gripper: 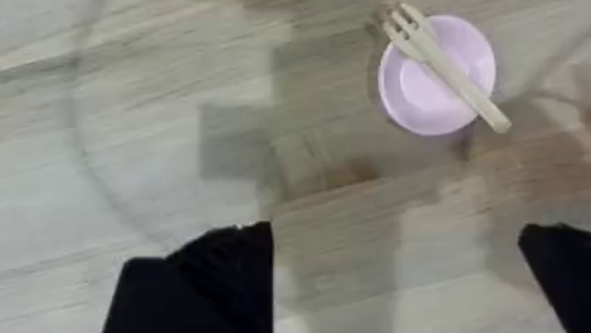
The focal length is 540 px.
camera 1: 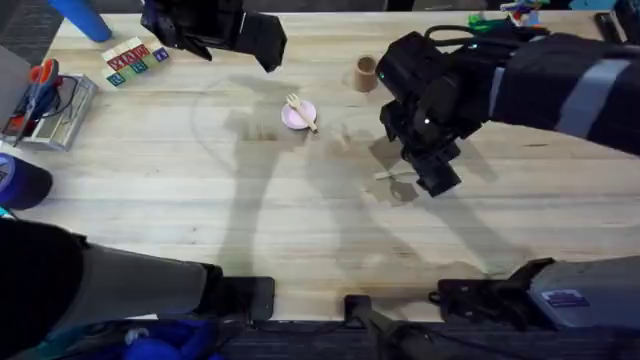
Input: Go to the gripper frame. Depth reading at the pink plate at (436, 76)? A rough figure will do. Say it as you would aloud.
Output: thirty-eight centimetres
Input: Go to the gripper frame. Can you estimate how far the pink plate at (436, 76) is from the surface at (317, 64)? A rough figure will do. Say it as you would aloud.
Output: eight centimetres
